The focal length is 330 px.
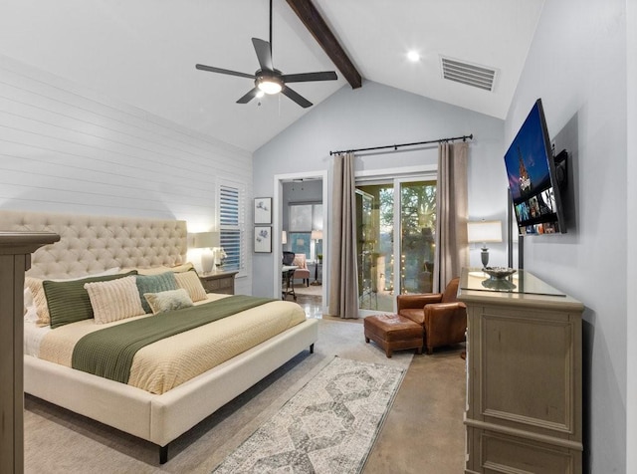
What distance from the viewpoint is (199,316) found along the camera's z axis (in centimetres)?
288

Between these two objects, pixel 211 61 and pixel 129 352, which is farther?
pixel 211 61

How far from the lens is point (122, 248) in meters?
3.79

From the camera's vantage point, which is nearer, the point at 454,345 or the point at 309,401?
the point at 309,401

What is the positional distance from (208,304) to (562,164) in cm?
317

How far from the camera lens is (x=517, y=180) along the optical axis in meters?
2.43

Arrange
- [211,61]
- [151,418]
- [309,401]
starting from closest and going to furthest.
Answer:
[151,418] < [309,401] < [211,61]

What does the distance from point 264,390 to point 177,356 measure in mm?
987

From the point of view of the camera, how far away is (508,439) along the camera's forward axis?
158 cm

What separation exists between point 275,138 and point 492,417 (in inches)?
207

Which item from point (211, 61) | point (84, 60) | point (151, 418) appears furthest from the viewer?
point (211, 61)

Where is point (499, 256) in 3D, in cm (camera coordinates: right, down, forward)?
(233, 25, 423)

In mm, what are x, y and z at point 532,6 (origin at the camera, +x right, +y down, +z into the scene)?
(1496, -1607, 2281)

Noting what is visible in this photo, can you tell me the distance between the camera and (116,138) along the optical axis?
3.74m

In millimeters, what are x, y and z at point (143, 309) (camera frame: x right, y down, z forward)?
(-1654, 683, 3098)

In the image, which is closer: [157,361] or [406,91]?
[157,361]

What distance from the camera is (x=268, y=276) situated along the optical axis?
5.90 m

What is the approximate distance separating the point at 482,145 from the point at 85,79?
4715 millimetres

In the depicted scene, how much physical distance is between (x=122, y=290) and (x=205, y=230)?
2.15 meters

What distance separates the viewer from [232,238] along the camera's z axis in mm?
5598

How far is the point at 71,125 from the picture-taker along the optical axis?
3318 millimetres

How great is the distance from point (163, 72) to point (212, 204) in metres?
1.99

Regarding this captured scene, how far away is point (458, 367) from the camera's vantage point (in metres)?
3.25
